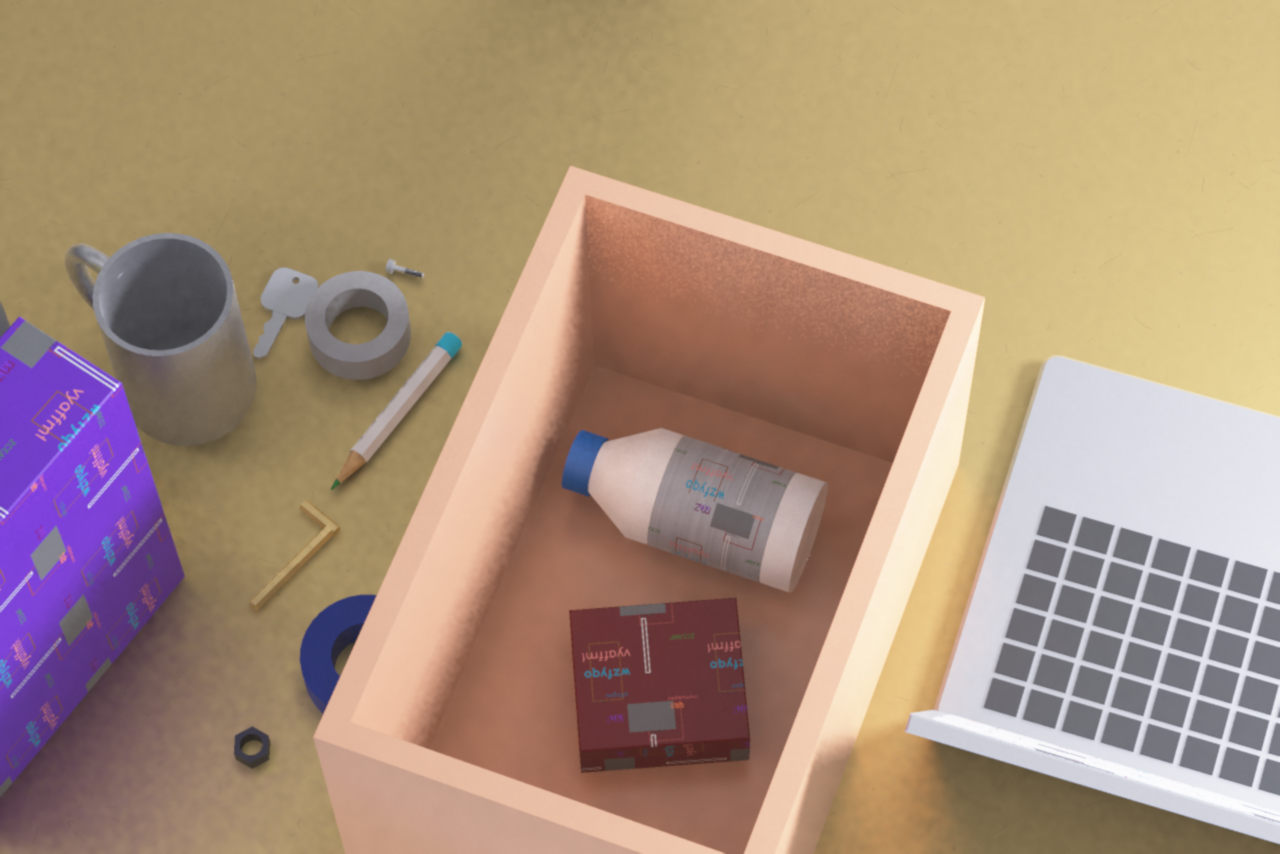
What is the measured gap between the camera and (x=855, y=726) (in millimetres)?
1569

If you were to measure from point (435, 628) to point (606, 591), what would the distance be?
131 mm

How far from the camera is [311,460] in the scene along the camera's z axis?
5.463ft

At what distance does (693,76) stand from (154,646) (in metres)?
0.417

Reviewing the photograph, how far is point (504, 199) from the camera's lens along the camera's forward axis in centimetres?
173.2

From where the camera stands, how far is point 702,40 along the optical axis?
1.774 metres

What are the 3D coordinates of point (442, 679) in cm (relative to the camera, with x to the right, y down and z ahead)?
(-9.3, 11.8, 157.2)

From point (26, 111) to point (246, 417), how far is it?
220 millimetres

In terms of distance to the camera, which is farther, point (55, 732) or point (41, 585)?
point (55, 732)

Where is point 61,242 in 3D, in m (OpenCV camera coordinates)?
(-0.297, -0.095, 1.724)

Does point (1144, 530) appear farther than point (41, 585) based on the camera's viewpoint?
Yes

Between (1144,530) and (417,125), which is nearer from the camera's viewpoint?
(1144,530)

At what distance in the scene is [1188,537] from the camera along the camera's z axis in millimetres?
1626

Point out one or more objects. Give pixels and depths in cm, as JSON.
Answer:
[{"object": "pencil", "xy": [400, 405], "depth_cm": 166.7}, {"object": "bolt", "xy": [394, 267], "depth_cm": 170.9}]

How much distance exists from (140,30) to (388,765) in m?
0.536

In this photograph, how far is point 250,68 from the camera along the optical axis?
1770 millimetres

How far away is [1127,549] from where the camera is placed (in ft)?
5.323

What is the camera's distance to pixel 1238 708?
62.42 inches
